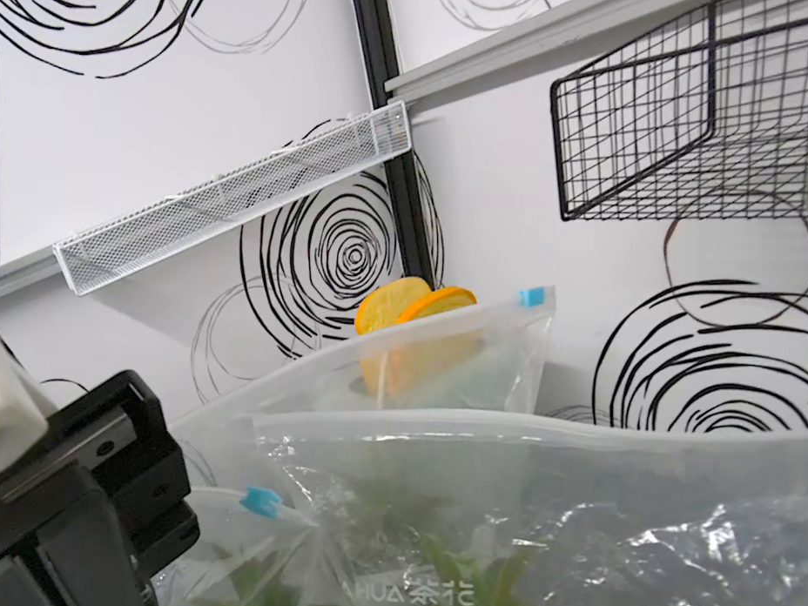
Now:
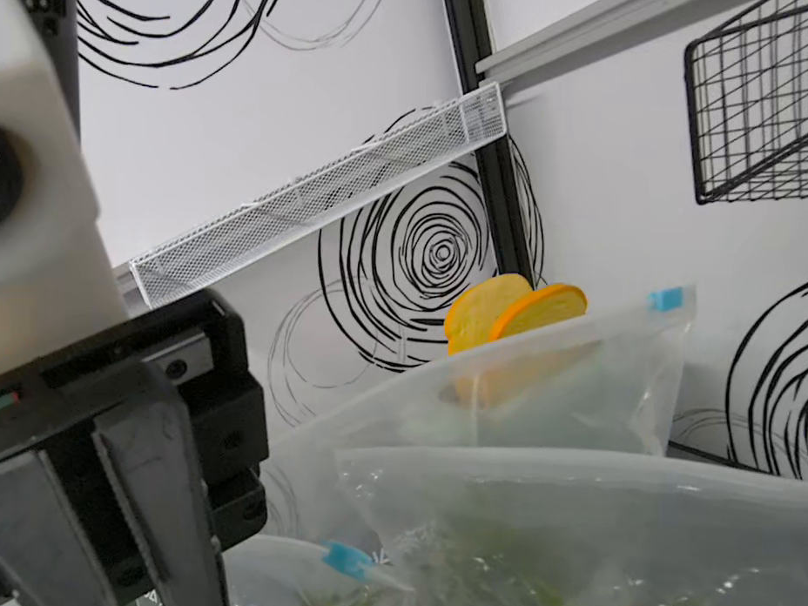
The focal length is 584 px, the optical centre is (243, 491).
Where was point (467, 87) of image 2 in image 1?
[377, 103]
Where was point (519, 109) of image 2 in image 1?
[422, 127]
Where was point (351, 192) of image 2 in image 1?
[270, 193]
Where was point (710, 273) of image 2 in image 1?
[574, 282]
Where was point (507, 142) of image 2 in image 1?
[411, 157]
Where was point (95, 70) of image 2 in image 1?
[21, 52]
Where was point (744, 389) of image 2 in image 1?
[606, 388]
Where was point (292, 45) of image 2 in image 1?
[216, 47]
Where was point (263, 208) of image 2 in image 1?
[186, 202]
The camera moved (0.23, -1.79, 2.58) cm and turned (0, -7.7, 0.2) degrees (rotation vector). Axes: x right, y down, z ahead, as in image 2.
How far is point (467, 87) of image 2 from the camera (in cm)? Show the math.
Same point in image 1: (377, 103)
Lens distortion: small, but non-square pixels can throw off triangulation
Estimated depth ≈ 72.0 cm
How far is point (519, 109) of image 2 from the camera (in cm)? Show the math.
Same point in image 1: (422, 127)
Lens distortion: small, but non-square pixels can throw off triangulation
Estimated depth ≈ 70.1 cm
